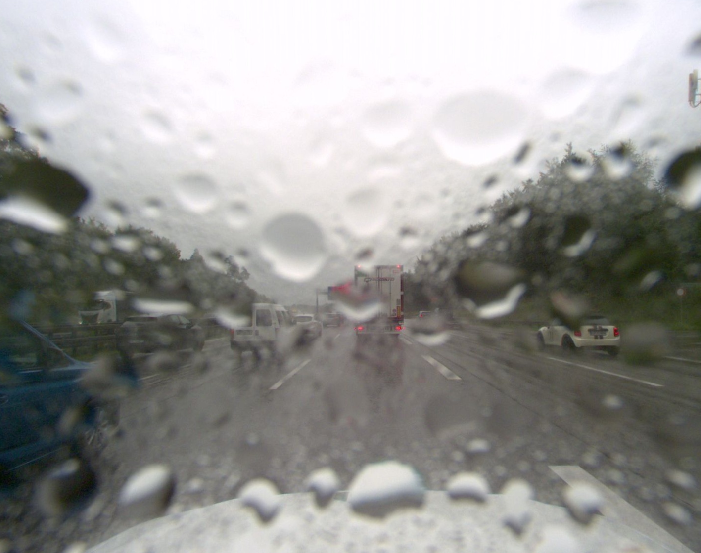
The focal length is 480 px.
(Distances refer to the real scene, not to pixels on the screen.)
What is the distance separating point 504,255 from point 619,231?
32.0 meters

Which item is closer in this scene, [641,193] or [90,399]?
[90,399]

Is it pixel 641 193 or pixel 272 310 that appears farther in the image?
pixel 641 193

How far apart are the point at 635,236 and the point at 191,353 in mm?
32406

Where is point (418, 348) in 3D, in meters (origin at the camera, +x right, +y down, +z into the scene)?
(3.67, 3.80, 24.99)

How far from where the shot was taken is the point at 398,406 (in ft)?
80.5

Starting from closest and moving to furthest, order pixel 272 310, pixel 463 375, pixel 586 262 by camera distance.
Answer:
pixel 463 375, pixel 272 310, pixel 586 262

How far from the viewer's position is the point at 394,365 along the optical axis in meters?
25.0

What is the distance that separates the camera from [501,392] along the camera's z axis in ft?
28.3

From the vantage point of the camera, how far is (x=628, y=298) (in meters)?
35.5

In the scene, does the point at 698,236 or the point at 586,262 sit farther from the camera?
the point at 698,236

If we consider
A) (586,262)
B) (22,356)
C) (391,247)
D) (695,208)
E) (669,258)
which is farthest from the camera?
(695,208)

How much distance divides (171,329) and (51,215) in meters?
67.3

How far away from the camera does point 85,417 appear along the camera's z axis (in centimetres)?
503

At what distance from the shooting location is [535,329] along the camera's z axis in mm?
38935

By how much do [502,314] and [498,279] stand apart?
24.2 meters

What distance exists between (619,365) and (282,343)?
10.4m

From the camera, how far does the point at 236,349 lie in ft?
54.1

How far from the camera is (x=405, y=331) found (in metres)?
25.0

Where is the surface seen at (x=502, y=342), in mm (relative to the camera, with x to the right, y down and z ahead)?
(7200, 3105, 22107)

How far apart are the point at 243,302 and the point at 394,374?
36.3 feet

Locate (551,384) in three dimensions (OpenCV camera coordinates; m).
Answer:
(4.09, 2.17, 9.46)

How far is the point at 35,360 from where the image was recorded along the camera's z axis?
436 cm
